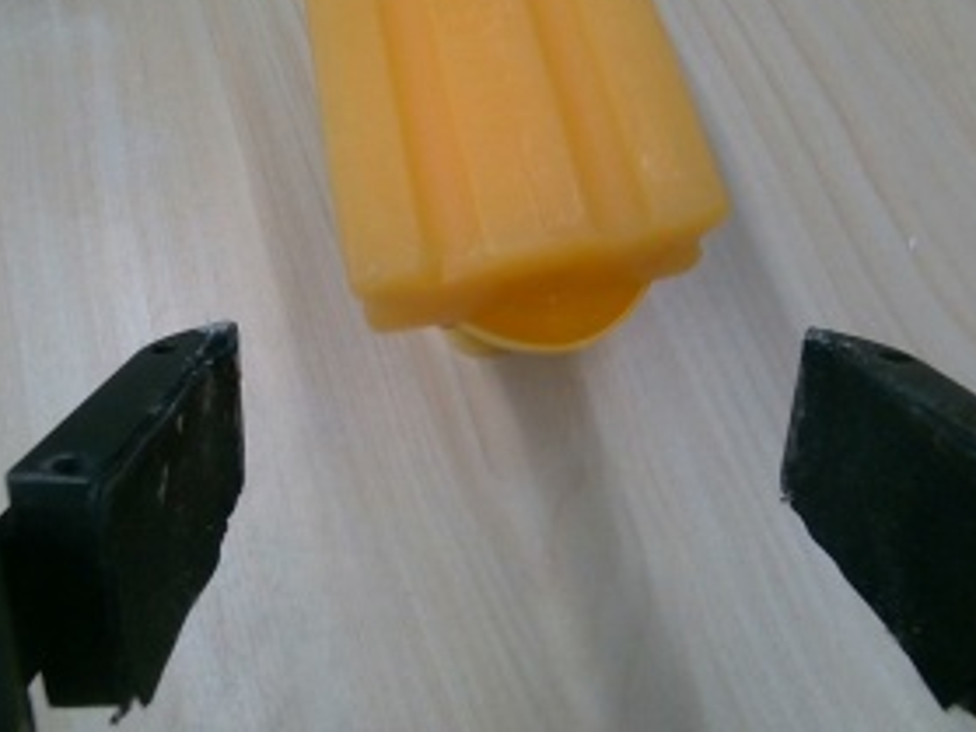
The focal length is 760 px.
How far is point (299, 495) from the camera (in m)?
0.210
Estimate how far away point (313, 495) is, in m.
0.210
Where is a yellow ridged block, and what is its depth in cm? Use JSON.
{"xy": [529, 190], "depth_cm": 14.1}
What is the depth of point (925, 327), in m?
0.214
